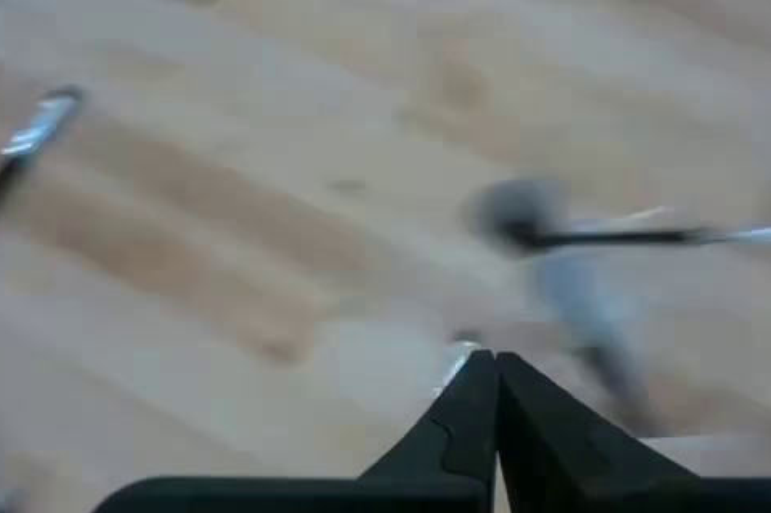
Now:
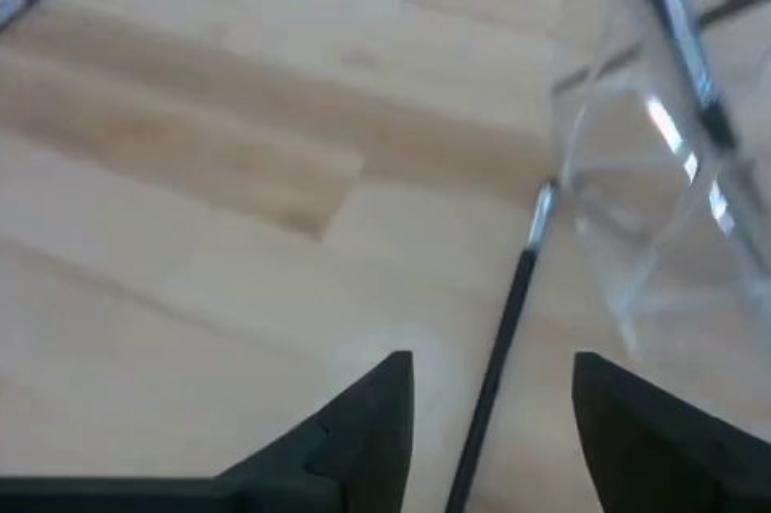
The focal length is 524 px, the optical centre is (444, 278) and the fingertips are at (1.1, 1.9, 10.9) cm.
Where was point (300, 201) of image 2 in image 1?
[277, 332]
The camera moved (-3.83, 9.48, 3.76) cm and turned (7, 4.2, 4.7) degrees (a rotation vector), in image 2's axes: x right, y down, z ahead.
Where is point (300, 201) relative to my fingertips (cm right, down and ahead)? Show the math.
Same point in image 1: (277, 332)
Lens distortion: small
With the camera's turn undone = (277, 332) rotated by (-7, -4.2, -4.7) degrees = (237, 416)
Shift in y = 416 - 201 = 215 px
Pixels from centre = 416 - 278 = 138 px
Depth = (focal length * move down - pixels from centre * move ahead) / shift = (524 * 9.48 - 138 * 3.76) / 215 = (4967.52 - 518.88) / 215 = 4448.64 / 215 = 20.7 cm
Right of the camera = (x - centre x) * depth / focal length = (300 - 444) * 20.7 / 524 = -5.7 cm
Down from the camera = (y - centre y) * depth / focal length = (201 - 278) * 20.7 / 524 = -3.0 cm
From the fingertips = (right, down, depth) - fingertips = (-5.7, -3.0, 20.7) - (1.1, 1.9, 10.9) = (-6.8, -4.9, 9.8) cm
Between the fingers? no
